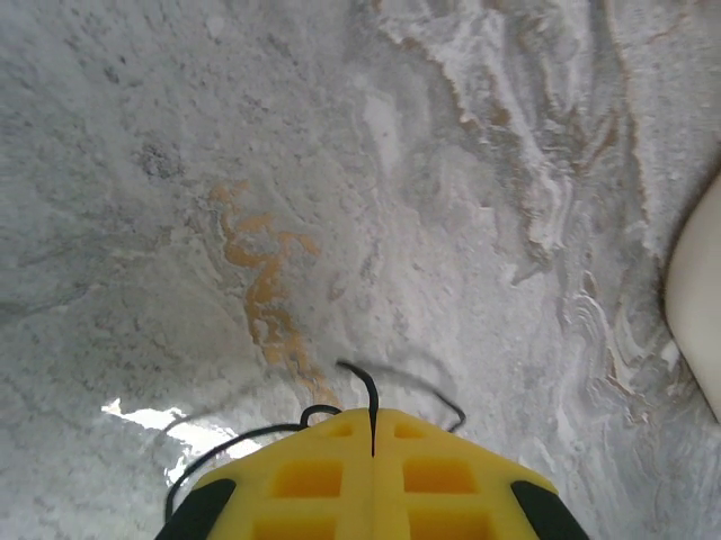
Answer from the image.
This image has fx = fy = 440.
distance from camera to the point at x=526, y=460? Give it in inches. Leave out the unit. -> 7.0
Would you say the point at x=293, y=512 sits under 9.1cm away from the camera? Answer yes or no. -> yes
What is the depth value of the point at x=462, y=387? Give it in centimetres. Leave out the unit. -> 14.3
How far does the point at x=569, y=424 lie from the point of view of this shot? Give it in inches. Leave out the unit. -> 7.4
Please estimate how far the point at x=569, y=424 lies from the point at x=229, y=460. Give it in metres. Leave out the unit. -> 0.145
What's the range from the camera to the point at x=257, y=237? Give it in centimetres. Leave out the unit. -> 9.4
